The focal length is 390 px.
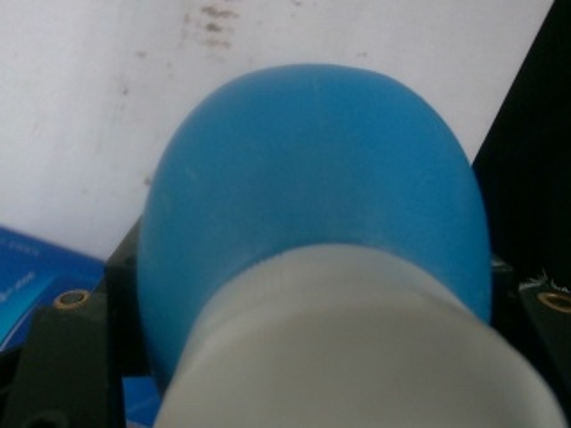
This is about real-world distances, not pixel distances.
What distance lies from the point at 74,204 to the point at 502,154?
0.38 metres

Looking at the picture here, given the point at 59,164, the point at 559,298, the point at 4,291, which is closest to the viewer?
the point at 559,298

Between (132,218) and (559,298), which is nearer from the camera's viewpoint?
(559,298)

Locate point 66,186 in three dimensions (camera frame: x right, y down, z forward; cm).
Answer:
(-19.1, -2.4, 32.1)

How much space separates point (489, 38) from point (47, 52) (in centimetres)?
34.7

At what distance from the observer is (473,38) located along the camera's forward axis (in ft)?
1.03

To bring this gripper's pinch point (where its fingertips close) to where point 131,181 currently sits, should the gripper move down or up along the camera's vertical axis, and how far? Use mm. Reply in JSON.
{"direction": "up", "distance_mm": 36}

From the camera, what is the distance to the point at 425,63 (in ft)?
1.03

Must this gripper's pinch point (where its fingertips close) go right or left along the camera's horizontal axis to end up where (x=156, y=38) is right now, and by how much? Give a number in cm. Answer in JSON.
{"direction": "left", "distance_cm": 10.0}

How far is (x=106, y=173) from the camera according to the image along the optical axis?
32.1cm

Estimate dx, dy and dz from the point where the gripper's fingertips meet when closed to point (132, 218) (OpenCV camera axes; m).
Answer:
(-0.135, -0.004, 0.219)

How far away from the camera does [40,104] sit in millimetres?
300

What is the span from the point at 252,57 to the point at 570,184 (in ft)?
0.98

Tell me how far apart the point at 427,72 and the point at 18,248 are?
366 mm

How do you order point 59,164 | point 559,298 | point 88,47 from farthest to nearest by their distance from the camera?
point 59,164, point 88,47, point 559,298

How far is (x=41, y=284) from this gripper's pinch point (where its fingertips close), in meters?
0.25

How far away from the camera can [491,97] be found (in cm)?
32.7

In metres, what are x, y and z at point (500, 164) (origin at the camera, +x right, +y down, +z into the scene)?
(0.186, -0.043, 0.355)

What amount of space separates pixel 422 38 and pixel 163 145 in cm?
22.2

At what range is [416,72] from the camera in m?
0.32

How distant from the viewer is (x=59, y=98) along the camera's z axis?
0.30m

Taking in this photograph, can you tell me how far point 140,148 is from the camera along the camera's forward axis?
317 mm

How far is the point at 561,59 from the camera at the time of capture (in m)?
0.32

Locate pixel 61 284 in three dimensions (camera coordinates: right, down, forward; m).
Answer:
(-0.173, 0.055, 0.284)

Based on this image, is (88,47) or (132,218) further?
(132,218)

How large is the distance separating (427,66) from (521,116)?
3.64 inches

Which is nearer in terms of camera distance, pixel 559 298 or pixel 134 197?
pixel 559 298
